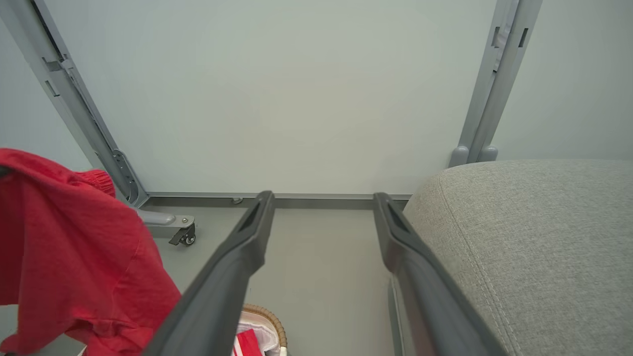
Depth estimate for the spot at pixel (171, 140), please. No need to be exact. Maybe 68 centimetres.
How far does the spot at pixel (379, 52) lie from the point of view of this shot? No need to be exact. 51 centimetres from the camera.
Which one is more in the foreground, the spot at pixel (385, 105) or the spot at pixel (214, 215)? That's the spot at pixel (385, 105).
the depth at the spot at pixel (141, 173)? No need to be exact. Looks like 76 centimetres.
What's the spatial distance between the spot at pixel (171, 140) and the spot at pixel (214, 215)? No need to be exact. The distance is about 27 centimetres.
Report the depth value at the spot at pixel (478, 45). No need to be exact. About 49 centimetres from the camera.
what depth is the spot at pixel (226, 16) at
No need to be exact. Looks like 50 centimetres.
